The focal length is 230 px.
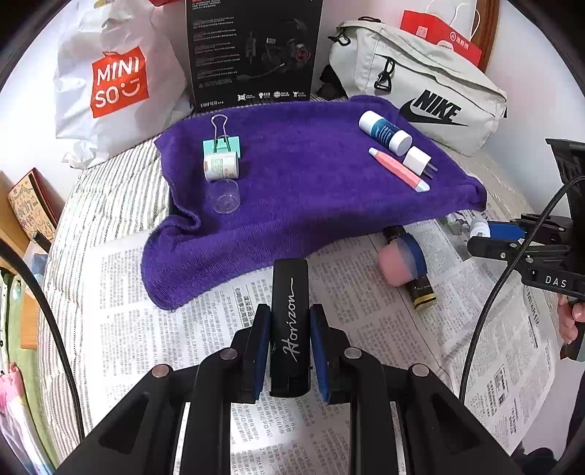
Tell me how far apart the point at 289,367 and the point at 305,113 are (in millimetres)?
304

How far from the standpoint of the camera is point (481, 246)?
145 millimetres

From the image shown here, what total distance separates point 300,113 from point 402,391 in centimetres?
32.1

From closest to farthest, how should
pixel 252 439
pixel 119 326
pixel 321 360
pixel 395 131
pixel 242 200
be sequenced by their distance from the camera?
pixel 321 360, pixel 252 439, pixel 119 326, pixel 242 200, pixel 395 131

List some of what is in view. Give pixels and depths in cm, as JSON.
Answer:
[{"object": "purple towel", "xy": [311, 183], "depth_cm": 21.5}, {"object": "black Horizon case", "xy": [291, 322], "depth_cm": 11.4}, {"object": "newspaper", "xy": [154, 329], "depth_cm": 13.7}]

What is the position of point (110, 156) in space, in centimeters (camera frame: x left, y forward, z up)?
(27.9, 24.3, 15.3)

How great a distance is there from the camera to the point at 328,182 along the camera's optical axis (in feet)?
0.715

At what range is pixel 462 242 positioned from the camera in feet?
0.652

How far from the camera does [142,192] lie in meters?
0.211

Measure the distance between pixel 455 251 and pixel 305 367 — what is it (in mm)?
198

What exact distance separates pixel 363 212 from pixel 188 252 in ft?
0.414

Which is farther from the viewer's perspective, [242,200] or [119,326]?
[242,200]

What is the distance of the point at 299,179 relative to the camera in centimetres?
21.7

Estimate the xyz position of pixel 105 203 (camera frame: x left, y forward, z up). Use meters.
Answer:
(0.224, 0.201, 0.062)

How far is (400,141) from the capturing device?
9.29 inches

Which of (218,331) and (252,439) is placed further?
(218,331)

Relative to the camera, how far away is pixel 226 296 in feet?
0.515

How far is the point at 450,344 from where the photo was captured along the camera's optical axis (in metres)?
0.137
